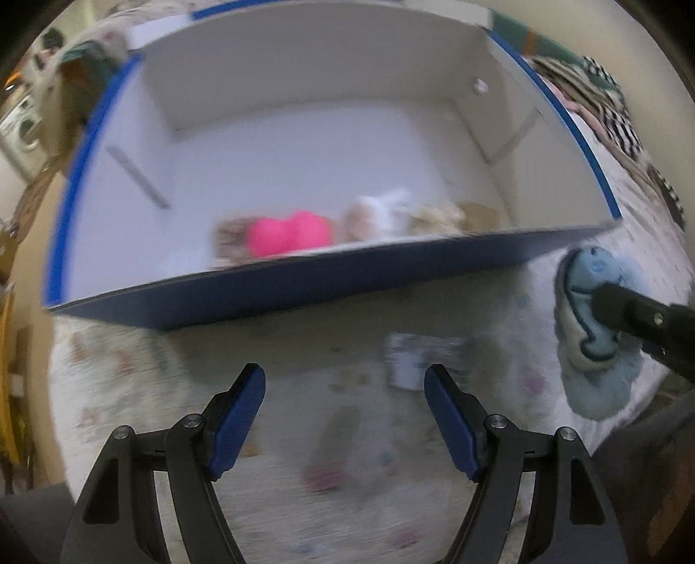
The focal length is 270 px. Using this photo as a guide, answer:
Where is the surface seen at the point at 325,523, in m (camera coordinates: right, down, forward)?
(-0.012, 0.146, 0.125)

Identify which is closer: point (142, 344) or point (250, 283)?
point (250, 283)

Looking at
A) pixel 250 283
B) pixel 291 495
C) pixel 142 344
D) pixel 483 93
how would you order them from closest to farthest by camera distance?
pixel 250 283, pixel 291 495, pixel 142 344, pixel 483 93

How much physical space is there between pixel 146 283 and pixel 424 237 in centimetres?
9.0

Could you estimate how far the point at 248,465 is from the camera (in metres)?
0.14

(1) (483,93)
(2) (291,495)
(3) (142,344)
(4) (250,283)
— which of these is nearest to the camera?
(4) (250,283)

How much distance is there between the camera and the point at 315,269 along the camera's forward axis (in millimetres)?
88

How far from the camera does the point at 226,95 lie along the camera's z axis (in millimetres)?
192

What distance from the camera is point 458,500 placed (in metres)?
0.13

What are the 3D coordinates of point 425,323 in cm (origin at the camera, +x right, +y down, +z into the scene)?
(5.7, 2.0, 18.5)

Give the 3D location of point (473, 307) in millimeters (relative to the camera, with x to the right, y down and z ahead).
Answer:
(101, 9, 193)

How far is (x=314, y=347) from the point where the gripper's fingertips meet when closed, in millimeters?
47

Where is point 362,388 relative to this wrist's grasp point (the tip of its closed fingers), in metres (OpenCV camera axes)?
(0.011, 0.025, 0.034)

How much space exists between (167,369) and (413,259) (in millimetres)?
175

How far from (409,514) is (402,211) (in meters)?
0.23

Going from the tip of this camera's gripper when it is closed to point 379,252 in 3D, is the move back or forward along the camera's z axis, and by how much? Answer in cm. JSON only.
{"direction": "back", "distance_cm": 4.8}

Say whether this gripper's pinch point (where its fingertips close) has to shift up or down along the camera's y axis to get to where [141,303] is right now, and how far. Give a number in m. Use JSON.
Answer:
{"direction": "up", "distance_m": 0.032}

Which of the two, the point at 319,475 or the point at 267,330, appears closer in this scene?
the point at 319,475

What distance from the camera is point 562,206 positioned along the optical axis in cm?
15.6

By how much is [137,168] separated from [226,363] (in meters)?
0.17

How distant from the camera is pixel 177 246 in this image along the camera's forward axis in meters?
0.19

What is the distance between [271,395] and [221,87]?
0.28 meters

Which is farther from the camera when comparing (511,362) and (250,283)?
(511,362)

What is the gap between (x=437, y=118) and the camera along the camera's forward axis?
23.8cm

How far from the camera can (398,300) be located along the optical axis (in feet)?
0.62

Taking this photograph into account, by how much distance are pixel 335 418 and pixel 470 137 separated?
0.30 m

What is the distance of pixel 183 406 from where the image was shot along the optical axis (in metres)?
0.15
